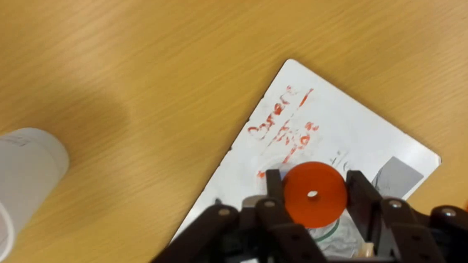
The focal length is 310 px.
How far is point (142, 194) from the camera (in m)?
0.322
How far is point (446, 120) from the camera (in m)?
0.308
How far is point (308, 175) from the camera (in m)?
0.163
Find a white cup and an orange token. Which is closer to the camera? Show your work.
White cup: at (29, 153), depth ≈ 25.0 cm
Orange token: at (314, 183), depth ≈ 16.3 cm
Compare the depths: 16.3 < 25.0
Closer: orange token
